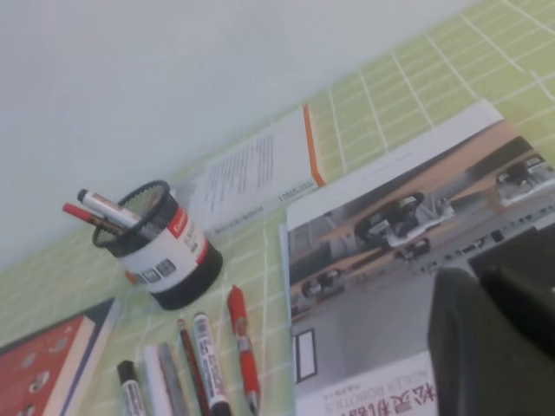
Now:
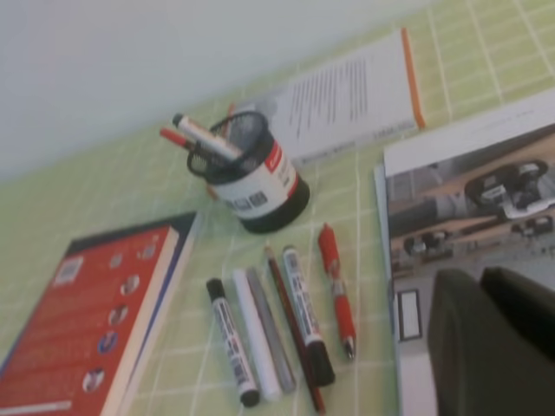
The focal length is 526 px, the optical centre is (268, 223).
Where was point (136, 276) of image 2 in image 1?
[46, 372]
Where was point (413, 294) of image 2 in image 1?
[309, 333]
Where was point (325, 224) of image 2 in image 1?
[234, 286]
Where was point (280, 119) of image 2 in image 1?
[197, 199]
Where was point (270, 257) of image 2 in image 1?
[182, 329]
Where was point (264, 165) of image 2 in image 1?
[167, 230]
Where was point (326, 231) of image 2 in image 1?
[234, 292]
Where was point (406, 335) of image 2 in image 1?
[303, 375]
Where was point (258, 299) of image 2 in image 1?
[167, 372]
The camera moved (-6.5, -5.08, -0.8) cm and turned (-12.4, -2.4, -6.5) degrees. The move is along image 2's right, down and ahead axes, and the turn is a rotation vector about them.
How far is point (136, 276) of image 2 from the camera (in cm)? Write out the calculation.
Match in image 1: (46, 372)
Lens distortion: small
Without the rotation = (46, 372) rotated by (12.4, 2.4, 6.5) degrees = (70, 230)
Parallax in x = 70 - 136 = -66 px
Pixels from centre = 70 - 268 = -198 px
Depth = (focal length * move right - pixels from centre * move ahead) / parallax = (526 * (-6.5) - (-198) * (-0.8)) / (-66) = (-3419 - 158.4) / (-66) = -3577.4 / (-66) = 54.2 cm
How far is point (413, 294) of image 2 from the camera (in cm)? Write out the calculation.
Match in image 1: (309, 333)
Lens distortion: small
Without the rotation = (309, 333) rotated by (12.4, 2.4, 6.5) degrees = (324, 223)
Parallax in x = 324 - 413 = -89 px
Pixels from centre = 324 - 268 = 56 px
Depth = (focal length * move right - pixels from centre * move ahead) / parallax = (526 * (-6.5) - 56 * (-0.8)) / (-89) = (-3419 - (-44.8)) / (-89) = -3374.2 / (-89) = 37.9 cm
